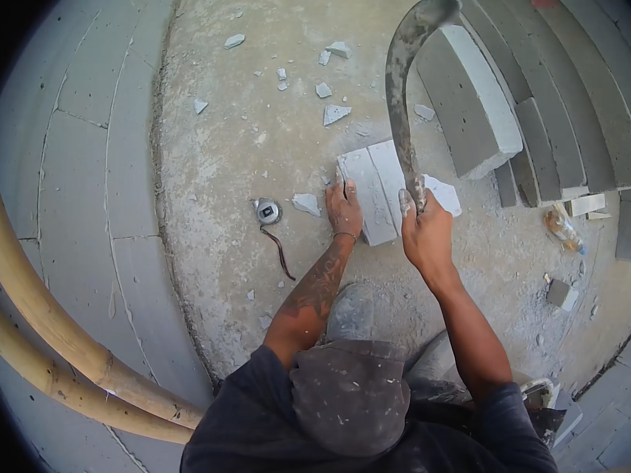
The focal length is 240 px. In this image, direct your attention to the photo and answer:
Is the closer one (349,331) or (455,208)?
(455,208)

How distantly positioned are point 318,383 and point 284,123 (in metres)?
0.563

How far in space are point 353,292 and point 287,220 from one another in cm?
22.5

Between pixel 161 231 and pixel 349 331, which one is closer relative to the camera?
pixel 349 331

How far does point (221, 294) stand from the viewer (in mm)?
597

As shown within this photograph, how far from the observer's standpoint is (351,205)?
0.458m

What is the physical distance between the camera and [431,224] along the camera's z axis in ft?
0.901

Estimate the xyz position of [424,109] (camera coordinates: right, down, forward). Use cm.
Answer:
(26.5, -32.5, 50.5)

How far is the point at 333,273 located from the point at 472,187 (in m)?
0.416

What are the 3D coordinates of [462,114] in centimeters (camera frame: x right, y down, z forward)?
(30.2, -26.4, 39.6)

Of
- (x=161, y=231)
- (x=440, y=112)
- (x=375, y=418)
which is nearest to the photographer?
(x=375, y=418)

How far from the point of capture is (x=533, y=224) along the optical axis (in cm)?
47.5

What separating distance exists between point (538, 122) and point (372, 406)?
0.552 metres

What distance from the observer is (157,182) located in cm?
59.4

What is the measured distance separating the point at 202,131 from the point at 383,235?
559mm

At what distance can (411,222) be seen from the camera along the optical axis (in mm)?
291

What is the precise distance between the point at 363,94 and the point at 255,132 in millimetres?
289

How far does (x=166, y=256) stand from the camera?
59.4cm

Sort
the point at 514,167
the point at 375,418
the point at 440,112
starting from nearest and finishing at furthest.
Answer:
the point at 375,418, the point at 514,167, the point at 440,112

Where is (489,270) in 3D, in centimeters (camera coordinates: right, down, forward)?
(44.7, 8.5, 50.4)

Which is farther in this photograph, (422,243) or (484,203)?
(484,203)

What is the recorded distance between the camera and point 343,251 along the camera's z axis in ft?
1.425

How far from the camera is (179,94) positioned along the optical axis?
0.592 meters
